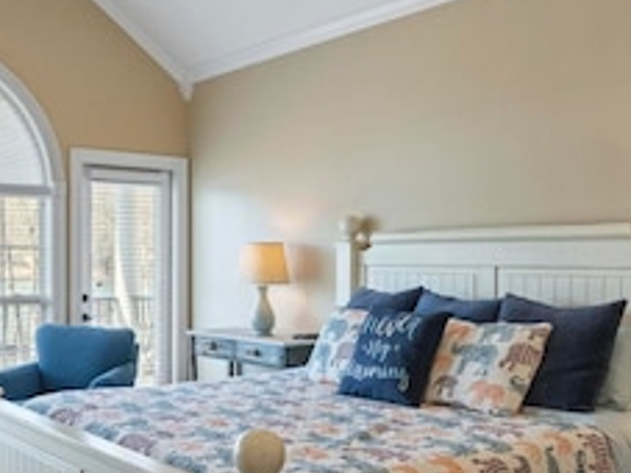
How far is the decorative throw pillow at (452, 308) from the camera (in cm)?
366.2
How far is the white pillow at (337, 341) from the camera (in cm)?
392.4
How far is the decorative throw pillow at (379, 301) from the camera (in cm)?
394.3
